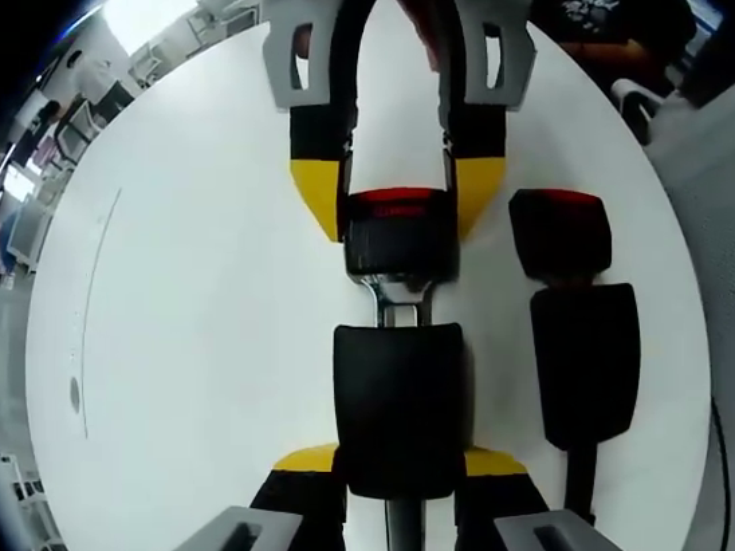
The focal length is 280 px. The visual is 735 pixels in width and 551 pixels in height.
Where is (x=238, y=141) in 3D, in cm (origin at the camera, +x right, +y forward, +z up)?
(-11.2, 20.7, 11.6)

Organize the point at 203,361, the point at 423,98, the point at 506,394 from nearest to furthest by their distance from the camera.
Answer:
the point at 506,394 → the point at 203,361 → the point at 423,98

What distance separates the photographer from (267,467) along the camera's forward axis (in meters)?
0.12

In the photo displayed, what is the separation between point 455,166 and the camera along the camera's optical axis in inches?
4.12

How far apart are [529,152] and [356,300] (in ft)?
0.49

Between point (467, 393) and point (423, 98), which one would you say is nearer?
point (467, 393)

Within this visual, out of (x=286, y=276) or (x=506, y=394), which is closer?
(x=506, y=394)

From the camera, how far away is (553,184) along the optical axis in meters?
0.15

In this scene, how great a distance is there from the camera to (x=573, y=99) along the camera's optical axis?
6.84 inches

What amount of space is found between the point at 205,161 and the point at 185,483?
24.9 cm

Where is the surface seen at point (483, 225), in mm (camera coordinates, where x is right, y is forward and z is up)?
(62, 144, 28)

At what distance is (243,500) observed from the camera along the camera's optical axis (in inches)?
4.54

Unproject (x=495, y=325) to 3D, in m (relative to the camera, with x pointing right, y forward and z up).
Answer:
(0.062, 0.126, -0.023)

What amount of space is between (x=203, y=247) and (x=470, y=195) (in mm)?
168

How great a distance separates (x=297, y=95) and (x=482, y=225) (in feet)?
0.37

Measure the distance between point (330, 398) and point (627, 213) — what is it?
222 mm

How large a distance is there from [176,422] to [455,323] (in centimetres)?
18.1

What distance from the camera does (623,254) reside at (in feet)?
0.41

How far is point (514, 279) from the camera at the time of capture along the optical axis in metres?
0.13

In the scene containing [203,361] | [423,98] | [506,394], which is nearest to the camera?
[506,394]

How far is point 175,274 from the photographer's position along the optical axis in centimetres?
17.3

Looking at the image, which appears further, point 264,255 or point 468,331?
point 264,255

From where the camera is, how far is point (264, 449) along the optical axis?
124 mm
